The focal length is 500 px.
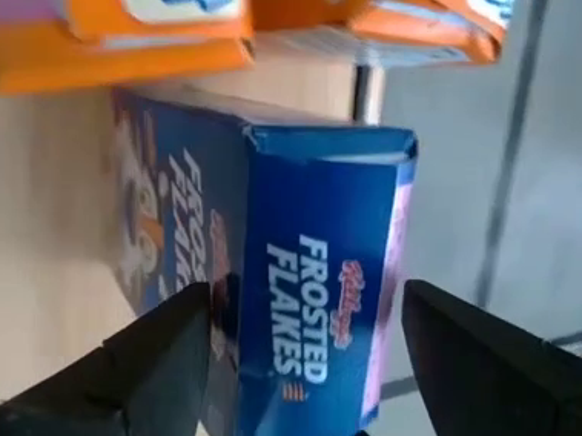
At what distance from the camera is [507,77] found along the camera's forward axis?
1.61 m

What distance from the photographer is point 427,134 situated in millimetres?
1502

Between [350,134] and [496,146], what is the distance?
172.9cm

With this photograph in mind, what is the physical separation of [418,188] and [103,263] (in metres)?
1.43

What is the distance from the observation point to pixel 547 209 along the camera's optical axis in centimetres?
190.7

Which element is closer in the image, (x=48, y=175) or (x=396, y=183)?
(x=396, y=183)

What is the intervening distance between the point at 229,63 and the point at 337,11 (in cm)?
2.9

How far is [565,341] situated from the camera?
223.9 centimetres

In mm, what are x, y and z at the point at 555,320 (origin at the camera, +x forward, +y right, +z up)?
(2146, 1108, -430)

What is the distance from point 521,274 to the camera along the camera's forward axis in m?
1.94

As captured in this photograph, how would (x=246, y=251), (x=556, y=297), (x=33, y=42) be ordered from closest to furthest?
(x=33, y=42)
(x=246, y=251)
(x=556, y=297)

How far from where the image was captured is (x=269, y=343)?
94 mm

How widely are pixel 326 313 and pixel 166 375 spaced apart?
3.5cm

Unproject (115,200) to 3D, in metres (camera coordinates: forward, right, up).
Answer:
(0.194, -0.069, 0.007)

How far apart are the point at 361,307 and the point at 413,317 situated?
0.48 inches

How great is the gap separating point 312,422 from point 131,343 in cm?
4.6

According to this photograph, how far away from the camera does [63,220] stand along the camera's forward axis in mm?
187

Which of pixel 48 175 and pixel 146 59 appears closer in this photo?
pixel 146 59

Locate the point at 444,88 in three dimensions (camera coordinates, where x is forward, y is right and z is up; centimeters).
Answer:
(148.9, 45.0, 38.1)

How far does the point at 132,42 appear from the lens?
0.07m

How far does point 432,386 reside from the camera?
93 millimetres

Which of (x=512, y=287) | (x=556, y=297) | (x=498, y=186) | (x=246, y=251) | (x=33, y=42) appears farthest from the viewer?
(x=556, y=297)
